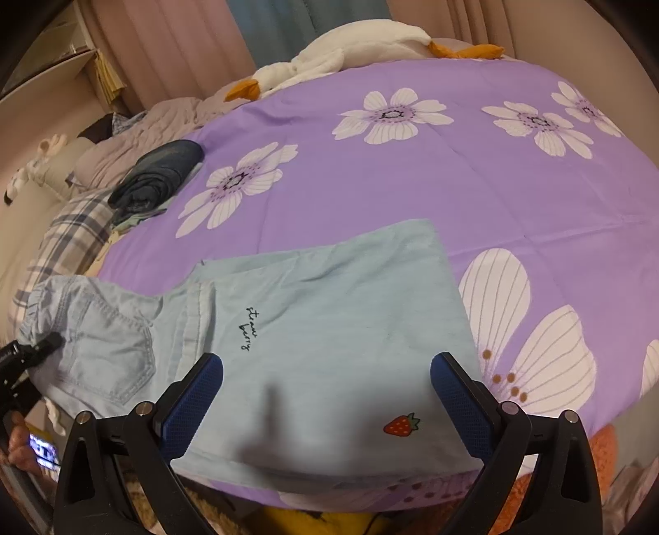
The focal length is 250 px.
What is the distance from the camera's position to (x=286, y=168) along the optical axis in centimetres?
36.5

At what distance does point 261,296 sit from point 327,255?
0.198 feet

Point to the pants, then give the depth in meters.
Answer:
(330, 329), 0.171 meters

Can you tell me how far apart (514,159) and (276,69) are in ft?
2.64

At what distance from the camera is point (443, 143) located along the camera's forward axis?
29.2 cm

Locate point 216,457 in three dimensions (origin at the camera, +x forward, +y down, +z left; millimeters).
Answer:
(138, 126, 82)

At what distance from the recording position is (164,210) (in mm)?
453

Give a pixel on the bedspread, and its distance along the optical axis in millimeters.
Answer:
[453,173], 247 millimeters

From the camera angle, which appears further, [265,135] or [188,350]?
[265,135]

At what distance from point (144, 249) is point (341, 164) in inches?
14.80

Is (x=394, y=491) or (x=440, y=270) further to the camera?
(x=440, y=270)

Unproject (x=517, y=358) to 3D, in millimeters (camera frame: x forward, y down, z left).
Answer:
(126, 49, -121)

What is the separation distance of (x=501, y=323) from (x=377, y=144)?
30.7 centimetres

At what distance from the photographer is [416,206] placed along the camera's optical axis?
232 mm

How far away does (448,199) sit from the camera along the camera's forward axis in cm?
22.5

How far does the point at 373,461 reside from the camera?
0.379 feet

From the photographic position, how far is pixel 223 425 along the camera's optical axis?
15.3 centimetres

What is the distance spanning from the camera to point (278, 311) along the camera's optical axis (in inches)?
7.35

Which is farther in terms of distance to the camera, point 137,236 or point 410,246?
point 137,236
